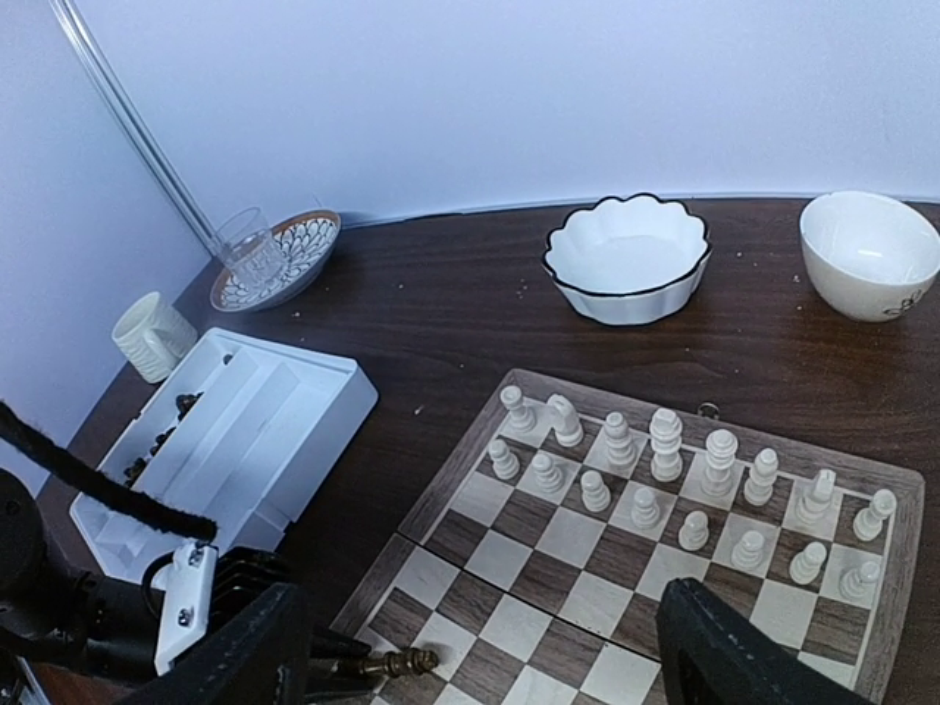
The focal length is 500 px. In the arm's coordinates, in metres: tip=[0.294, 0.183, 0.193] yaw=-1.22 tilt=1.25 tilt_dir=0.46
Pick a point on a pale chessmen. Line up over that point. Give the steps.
Pale chessmen: at (870, 520)
Where the gripper would land: (593, 692)
Offset right in the picture: about 0.154 m
Offset up in the picture: about 0.047 m
Picture right, in the arm's axes = (cos(yaw), sin(yaw)) = (cos(-1.22), sin(-1.22)) = (0.344, -0.939)
Picture up, in the arm's axes = (-sin(yaw), cos(yaw)) = (0.939, 0.344)
Move = offset right * picture right + offset up * picture up = 0.154 * (0.344, -0.939) + 0.047 * (0.939, 0.344) = (0.097, -0.128) m
New position = tip + move = (0.294, 0.183) + (0.097, -0.128) = (0.391, 0.055) m
Length of the move = sqrt(0.097^2 + (-0.128)^2) = 0.161 m
Lined up to begin with (within 0.02 m)? 0.161 >= 0.02, so no
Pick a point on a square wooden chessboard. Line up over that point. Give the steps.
Square wooden chessboard: at (533, 594)
Where the gripper would land: (593, 692)
Offset right in the picture: about -0.027 m
Offset up in the picture: about 0.058 m
Picture right, in the arm's axes = (cos(yaw), sin(yaw)) = (cos(-1.22), sin(-1.22)) = (0.344, -0.939)
Picture up, in the arm's axes = (-sin(yaw), cos(yaw)) = (0.939, 0.344)
Move = offset right * picture right + offset up * picture up = -0.027 * (0.344, -0.939) + 0.058 * (0.939, 0.344) = (0.045, 0.045) m
New position = tip + move = (0.294, 0.183) + (0.045, 0.045) = (0.339, 0.228) m
Length of the move = sqrt(0.045^2 + 0.045^2) = 0.064 m
Lined up to begin with (within 0.02 m)? 0.064 >= 0.02, so no
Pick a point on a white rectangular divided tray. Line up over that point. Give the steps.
White rectangular divided tray: at (279, 411)
Where the gripper would land: (593, 692)
Offset right in the picture: about -0.260 m
Offset up in the picture: about 0.255 m
Picture right, in the arm's axes = (cos(yaw), sin(yaw)) = (cos(-1.22), sin(-1.22)) = (0.344, -0.939)
Picture up, in the arm's axes = (-sin(yaw), cos(yaw)) = (0.939, 0.344)
Move = offset right * picture right + offset up * picture up = -0.260 * (0.344, -0.939) + 0.255 * (0.939, 0.344) = (0.150, 0.332) m
New position = tip + move = (0.294, 0.183) + (0.150, 0.332) = (0.444, 0.515) m
Length of the move = sqrt(0.150^2 + 0.332^2) = 0.364 m
Lined up to begin with (within 0.02 m)? 0.364 >= 0.02, so no
